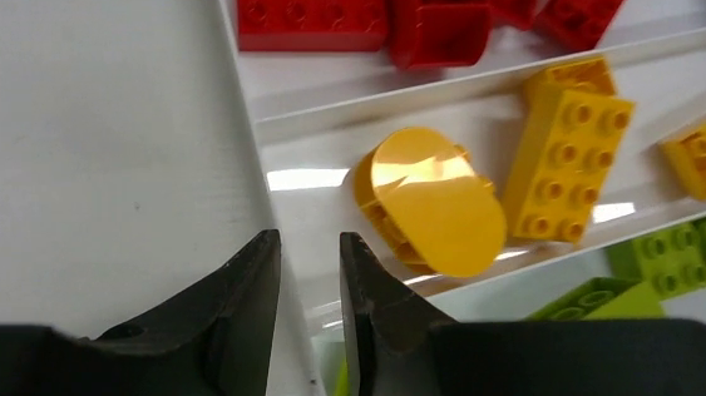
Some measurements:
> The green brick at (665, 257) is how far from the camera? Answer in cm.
21.4 centimeters.
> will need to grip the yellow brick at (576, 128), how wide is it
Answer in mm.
36 millimeters.
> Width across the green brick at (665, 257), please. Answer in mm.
38 millimeters.
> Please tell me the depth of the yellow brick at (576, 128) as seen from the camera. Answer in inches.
7.4 inches.
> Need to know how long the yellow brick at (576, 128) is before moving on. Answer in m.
0.060 meters.
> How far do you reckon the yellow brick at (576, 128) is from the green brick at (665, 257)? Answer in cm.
7.9 centimeters.
